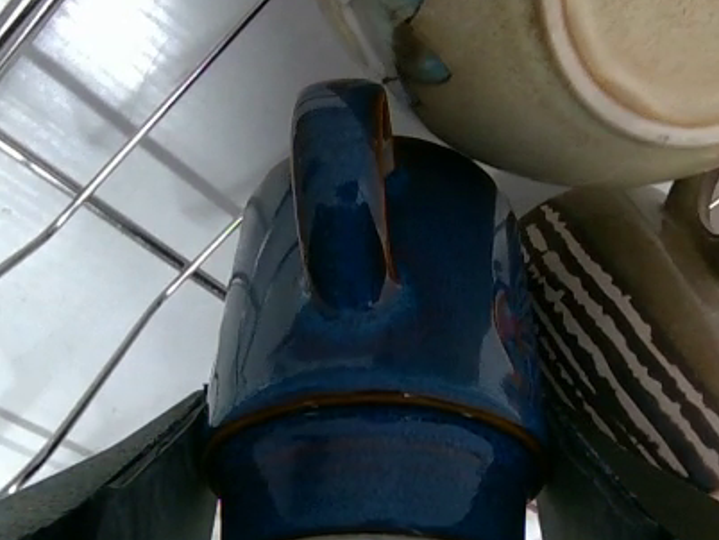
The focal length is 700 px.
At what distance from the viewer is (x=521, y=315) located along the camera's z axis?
12.3 cm

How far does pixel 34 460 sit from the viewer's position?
0.813 ft

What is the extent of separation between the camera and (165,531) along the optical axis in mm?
107

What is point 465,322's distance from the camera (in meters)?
0.110

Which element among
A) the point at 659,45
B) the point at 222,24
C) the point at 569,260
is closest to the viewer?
the point at 659,45

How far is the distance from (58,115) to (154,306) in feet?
0.202

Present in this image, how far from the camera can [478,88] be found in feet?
0.363

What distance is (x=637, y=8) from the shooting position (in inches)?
3.71

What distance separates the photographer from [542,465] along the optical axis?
11.4cm

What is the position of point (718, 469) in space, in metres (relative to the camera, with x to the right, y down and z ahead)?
(0.061, 0.034, 0.112)

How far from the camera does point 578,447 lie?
109 mm

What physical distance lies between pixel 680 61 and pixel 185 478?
10.0 centimetres

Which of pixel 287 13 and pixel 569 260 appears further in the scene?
pixel 287 13

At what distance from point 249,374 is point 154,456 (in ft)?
0.062

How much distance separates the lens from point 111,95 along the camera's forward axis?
18.2 cm

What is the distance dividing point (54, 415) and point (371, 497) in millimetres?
176

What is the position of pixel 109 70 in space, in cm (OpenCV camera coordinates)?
(-6.1, -4.8, 17.9)

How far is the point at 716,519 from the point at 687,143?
0.190 feet

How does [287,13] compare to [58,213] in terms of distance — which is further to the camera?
[58,213]

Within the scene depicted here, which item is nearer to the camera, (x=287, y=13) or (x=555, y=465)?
(x=555, y=465)

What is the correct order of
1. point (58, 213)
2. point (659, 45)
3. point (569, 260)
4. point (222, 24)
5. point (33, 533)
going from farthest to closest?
point (58, 213)
point (222, 24)
point (569, 260)
point (659, 45)
point (33, 533)

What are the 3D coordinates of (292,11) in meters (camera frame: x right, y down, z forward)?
(-0.016, -0.062, 0.175)

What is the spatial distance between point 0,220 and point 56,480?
12.1cm
